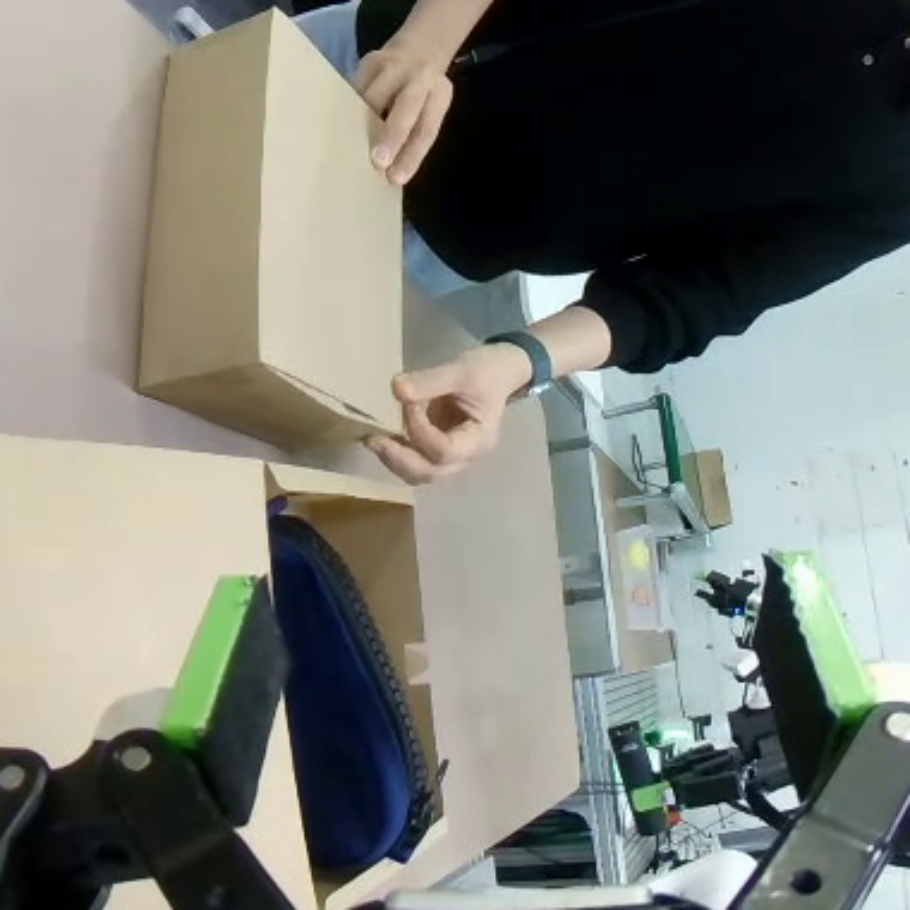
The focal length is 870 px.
Operator: From the image, estimate how long the box at (271, 326) really is.
Robot: approx. 27.0 cm
Operator: Estimate the camera's range to the box at (271, 326).
Robot: approx. 44.3 cm
